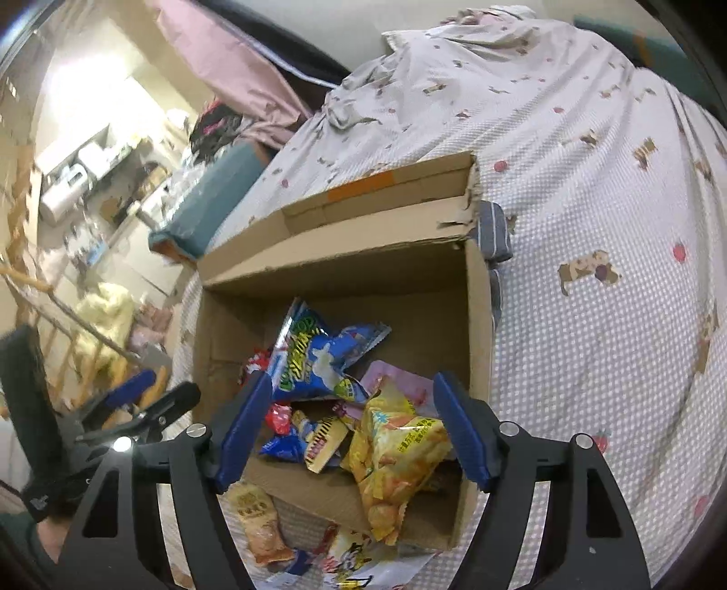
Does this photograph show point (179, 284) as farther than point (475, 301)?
Yes

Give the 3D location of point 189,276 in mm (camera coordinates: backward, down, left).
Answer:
(-2312, -238, 1525)

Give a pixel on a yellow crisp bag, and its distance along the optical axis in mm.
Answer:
(395, 449), 139 mm

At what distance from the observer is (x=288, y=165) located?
65.2cm

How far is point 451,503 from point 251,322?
0.988 feet

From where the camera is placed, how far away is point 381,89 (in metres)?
0.761

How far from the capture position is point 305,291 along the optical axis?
0.276 m

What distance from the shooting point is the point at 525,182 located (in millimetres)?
303

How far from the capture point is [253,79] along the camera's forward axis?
811 mm

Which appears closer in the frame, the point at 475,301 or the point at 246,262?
the point at 475,301

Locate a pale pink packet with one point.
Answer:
(400,379)

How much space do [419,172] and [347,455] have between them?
30.6 centimetres

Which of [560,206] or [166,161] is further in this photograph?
[166,161]

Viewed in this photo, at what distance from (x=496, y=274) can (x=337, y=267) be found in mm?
141

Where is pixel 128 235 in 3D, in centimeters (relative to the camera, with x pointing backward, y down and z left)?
(-191.2, -61.3, 205.6)

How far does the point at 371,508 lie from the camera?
0.136 metres

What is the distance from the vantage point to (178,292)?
2.268 m

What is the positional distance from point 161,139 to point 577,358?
3.397m

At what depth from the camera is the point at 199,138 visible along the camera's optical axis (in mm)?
760
